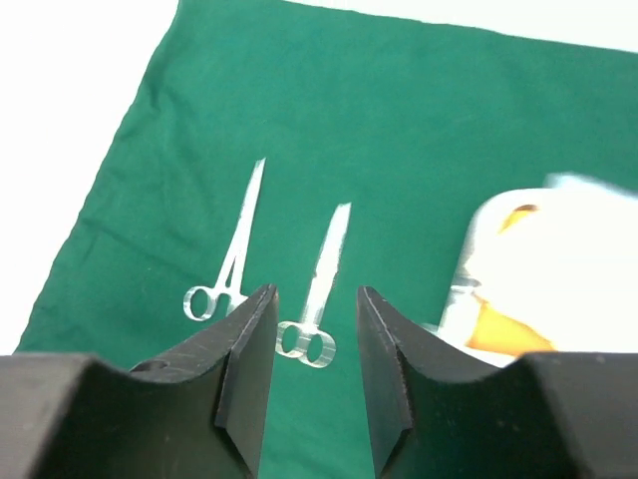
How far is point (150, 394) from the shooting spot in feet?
0.145

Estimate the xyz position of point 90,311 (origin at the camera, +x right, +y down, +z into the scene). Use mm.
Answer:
(-222, 72, 381)

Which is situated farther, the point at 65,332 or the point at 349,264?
the point at 65,332

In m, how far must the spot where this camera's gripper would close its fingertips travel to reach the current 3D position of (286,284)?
0.195

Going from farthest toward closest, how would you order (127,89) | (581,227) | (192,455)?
1. (127,89)
2. (581,227)
3. (192,455)

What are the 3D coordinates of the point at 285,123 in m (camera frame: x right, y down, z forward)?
(-0.030, -0.110, 0.376)

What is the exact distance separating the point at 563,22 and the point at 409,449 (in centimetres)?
40.1

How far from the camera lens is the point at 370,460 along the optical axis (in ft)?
0.961

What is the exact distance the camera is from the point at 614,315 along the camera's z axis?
0.838 ft

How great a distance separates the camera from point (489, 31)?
34.5cm

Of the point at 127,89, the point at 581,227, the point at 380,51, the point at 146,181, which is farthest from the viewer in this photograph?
the point at 127,89

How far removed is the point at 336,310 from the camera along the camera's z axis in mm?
326

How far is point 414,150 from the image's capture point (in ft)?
1.109

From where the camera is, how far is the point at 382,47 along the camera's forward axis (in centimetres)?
36.9

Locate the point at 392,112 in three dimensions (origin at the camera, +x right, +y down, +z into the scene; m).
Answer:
(0.067, -0.113, 0.351)

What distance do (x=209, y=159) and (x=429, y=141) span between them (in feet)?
0.684

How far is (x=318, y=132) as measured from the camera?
365 mm

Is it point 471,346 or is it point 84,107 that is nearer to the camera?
point 471,346

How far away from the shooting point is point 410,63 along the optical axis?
358 mm

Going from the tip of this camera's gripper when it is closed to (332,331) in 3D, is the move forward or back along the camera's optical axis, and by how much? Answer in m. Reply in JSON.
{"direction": "forward", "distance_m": 0.173}

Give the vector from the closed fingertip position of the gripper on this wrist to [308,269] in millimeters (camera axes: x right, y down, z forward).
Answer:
(-4, 9, 191)

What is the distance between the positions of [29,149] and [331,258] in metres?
0.391

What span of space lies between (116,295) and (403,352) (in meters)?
0.368

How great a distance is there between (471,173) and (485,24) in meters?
0.146

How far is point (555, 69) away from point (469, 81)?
6.8 cm

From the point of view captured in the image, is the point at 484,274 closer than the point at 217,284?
Yes

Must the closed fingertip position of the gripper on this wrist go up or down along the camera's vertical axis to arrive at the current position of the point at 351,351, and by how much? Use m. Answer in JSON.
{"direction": "down", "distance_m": 0.072}
